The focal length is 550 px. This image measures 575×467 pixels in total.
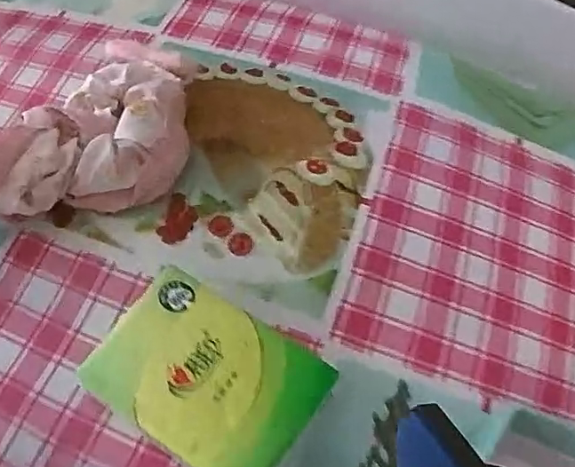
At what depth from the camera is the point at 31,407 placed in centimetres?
15.6

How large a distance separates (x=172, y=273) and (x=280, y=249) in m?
0.047

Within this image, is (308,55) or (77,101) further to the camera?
(308,55)

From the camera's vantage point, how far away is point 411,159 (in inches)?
8.99

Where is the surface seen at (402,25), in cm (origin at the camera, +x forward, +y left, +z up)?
(31.0, -7.3, 12.5)

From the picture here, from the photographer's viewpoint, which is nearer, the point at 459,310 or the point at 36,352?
the point at 36,352

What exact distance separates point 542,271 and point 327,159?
0.330ft

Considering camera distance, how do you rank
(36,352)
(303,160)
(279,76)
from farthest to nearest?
(279,76) > (303,160) > (36,352)

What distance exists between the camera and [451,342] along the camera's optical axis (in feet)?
0.606

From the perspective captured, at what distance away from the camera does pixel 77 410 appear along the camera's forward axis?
157 millimetres

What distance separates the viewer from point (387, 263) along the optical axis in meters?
0.200

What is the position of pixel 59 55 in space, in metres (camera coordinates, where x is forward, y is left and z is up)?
(0.244, 0.110, 0.090)

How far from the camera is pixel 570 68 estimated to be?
0.292 meters

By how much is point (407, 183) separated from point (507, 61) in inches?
5.70

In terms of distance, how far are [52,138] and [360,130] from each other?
127 mm

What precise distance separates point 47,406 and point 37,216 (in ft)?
0.255

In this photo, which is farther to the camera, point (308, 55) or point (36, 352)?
point (308, 55)

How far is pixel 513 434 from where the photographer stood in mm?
150

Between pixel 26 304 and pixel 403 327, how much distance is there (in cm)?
13.4

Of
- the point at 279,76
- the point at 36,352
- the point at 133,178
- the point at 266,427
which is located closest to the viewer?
the point at 266,427

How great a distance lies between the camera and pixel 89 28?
0.848ft

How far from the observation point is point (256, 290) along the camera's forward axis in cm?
18.8

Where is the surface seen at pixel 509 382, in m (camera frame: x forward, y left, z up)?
(0.179, -0.081, -0.051)
